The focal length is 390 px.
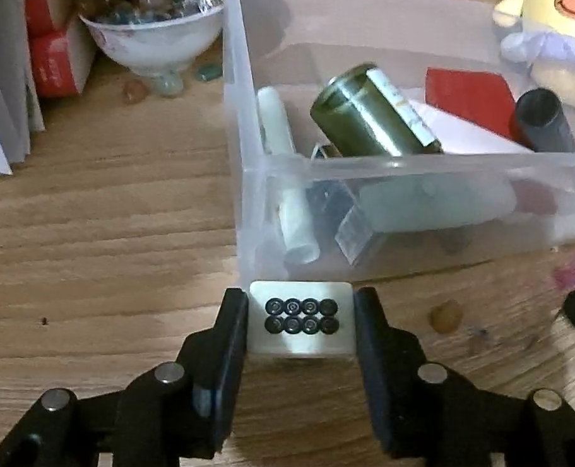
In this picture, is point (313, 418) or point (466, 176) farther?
point (313, 418)

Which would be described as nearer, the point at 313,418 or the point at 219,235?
the point at 313,418

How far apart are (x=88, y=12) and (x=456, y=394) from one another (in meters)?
0.260

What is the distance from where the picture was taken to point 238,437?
124 millimetres

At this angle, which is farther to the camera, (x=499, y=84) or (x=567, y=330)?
(x=499, y=84)

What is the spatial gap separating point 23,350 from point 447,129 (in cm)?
22.8

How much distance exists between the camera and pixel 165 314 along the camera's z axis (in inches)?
5.85

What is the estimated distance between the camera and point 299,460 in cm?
12.1

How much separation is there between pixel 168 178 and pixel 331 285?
0.358 ft

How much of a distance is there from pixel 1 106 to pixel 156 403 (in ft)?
0.588

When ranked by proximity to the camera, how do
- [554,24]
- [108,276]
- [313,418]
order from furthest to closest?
[554,24] > [108,276] > [313,418]

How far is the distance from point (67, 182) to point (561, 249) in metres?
0.281

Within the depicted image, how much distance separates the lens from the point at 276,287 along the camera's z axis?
12.4 centimetres

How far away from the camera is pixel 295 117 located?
0.750 ft

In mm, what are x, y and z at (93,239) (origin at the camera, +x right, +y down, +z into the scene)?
(-90, 4, 165)

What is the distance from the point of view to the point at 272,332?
0.387ft

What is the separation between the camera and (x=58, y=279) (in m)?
0.150

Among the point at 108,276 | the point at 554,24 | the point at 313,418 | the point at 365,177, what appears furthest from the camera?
the point at 554,24

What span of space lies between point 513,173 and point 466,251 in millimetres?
57

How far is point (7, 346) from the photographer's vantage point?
0.128m

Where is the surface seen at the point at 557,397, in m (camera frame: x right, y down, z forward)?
(0.059, 0.038, 0.065)

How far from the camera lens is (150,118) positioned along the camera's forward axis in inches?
8.58

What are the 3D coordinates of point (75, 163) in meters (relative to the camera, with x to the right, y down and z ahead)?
(-0.118, -0.037, 0.191)
